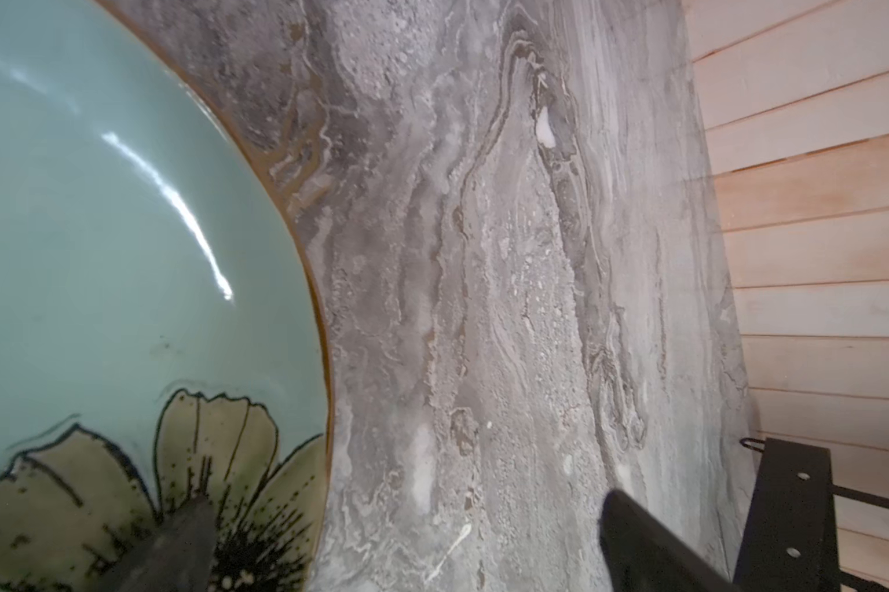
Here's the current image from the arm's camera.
Want the plate seen at (95, 372) closer to the image centre? Push it from which side, left or right?
left

To open up the sideways distance to the flower seen at (48, 524), should the arm shift right or left as seen by the wrist camera?
right

